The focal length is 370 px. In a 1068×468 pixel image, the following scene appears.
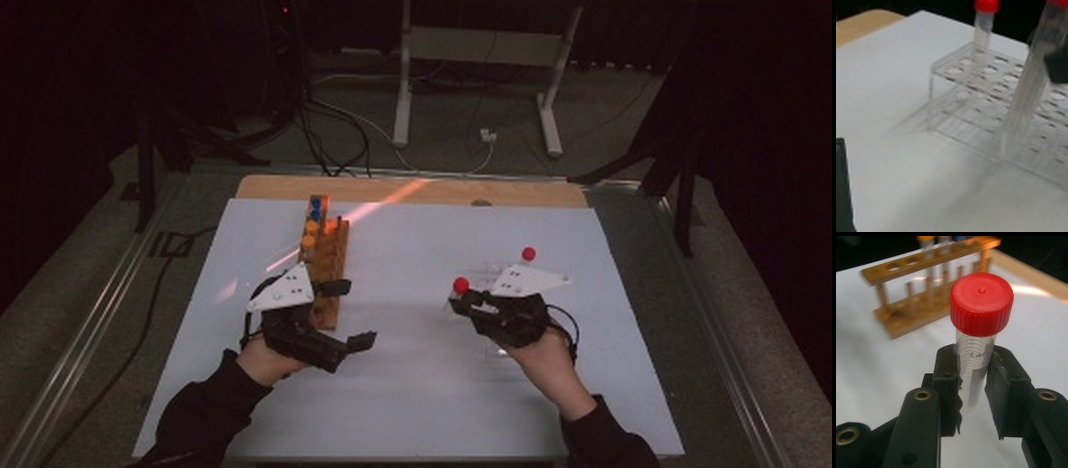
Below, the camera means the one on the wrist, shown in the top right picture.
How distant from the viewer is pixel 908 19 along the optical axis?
629mm

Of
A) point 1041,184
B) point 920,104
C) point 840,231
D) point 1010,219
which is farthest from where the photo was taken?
point 920,104

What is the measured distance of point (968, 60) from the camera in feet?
1.234

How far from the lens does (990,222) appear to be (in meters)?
0.293

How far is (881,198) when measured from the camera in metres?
0.308

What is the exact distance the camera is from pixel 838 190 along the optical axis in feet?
0.286

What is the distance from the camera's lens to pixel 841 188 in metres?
0.089

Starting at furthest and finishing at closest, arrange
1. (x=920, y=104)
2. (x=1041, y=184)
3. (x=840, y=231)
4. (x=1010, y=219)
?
(x=920, y=104) → (x=1041, y=184) → (x=1010, y=219) → (x=840, y=231)

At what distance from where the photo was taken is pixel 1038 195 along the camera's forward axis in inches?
12.62

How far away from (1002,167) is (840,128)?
0.165 metres

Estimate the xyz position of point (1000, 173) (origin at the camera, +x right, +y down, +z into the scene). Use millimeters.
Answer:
(46, 54, 343)

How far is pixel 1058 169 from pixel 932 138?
0.422 ft

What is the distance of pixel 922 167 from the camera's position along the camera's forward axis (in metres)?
0.340

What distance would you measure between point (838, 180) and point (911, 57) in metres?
0.446

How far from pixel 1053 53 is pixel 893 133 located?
0.219 meters

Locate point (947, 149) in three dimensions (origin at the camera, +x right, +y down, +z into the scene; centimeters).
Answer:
(-0.3, 3.3, 36.6)

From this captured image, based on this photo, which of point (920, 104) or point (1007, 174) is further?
point (920, 104)

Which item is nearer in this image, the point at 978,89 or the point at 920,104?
the point at 978,89

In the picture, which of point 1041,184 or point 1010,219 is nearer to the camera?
point 1010,219

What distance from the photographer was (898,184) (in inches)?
12.65

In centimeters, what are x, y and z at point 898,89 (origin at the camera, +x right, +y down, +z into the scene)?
(-6.2, -3.0, 45.0)

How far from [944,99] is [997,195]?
0.104 metres

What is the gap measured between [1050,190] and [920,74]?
0.237 metres
